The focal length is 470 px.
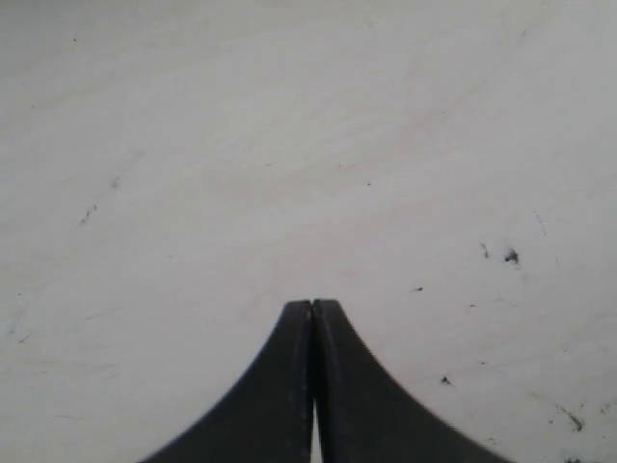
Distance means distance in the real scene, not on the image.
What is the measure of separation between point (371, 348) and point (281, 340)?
0.566ft

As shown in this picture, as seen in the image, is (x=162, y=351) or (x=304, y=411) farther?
(x=162, y=351)

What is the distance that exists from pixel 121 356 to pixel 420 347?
0.164 metres

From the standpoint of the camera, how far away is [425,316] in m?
0.253

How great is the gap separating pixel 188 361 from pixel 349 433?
217mm

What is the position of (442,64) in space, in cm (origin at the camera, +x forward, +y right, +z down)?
(26.3, 7.5, -8.0)

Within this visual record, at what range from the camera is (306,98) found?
0.876 ft

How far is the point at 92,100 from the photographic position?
275 millimetres

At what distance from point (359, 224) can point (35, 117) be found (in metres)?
0.196

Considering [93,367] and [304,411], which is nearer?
[304,411]

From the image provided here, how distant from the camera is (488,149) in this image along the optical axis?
0.257m

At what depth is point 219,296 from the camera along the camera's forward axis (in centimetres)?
26.3

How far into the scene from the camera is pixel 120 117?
0.273 m

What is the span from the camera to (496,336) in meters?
0.250

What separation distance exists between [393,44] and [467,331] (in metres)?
0.160

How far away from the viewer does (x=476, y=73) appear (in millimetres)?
261

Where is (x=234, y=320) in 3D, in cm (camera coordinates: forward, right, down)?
(26.2, -4.0, 6.1)

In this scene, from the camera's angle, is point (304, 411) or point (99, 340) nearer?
point (304, 411)

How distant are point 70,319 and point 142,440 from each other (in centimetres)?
7.7

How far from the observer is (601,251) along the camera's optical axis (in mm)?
248

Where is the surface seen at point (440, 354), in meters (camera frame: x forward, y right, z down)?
(0.251, 0.070, 0.076)
